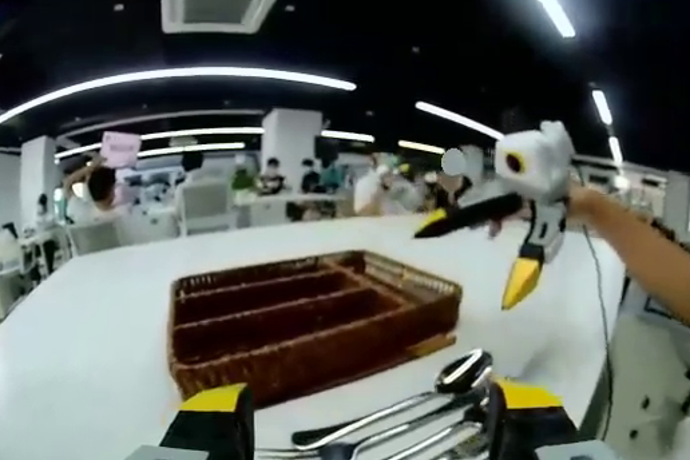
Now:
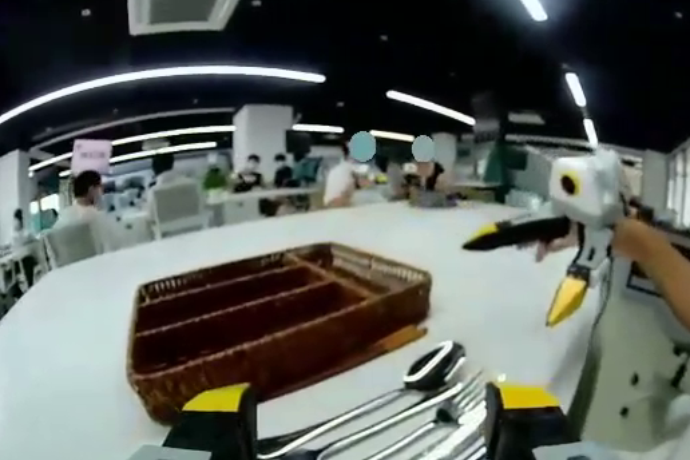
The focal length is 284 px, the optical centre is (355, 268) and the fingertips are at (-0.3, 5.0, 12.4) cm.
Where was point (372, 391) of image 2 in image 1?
[405, 391]
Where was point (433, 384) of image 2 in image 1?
[462, 388]
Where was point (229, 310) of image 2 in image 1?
[269, 309]
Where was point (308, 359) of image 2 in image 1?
[345, 359]
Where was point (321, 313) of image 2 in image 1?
[357, 317]
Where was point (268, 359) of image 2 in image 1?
[307, 357]
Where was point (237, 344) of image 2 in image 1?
[278, 341]
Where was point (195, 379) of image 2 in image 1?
[238, 371]
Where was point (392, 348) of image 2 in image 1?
[423, 354]
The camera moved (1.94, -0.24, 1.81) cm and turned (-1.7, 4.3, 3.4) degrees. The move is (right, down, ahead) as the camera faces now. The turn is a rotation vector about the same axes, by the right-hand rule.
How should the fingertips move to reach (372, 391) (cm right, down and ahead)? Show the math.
Match in image 1: (405, 391)
Lens distortion: too large to triangulate
Estimated depth ≈ 23.0 cm
Right of the camera ≈ 1.5 cm
Down from the camera ≈ 10.7 cm
Offset = (right, down, depth) − fingertips = (1.5, 10.7, 23.0) − (-0.3, 5.0, 12.4) = (1.8, 5.7, 10.6) cm
Would the fingertips close on that exact spot? no
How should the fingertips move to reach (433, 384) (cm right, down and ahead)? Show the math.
Match in image 1: (462, 388)
Lens distortion: too large to triangulate
Estimated depth ≈ 22.2 cm
Right of the camera ≈ 6.8 cm
Down from the camera ≈ 9.9 cm
Offset = (right, down, depth) − fingertips = (6.8, 9.9, 22.2) − (-0.3, 5.0, 12.4) = (7.1, 4.9, 9.8) cm
Would the fingertips close on that exact spot? no
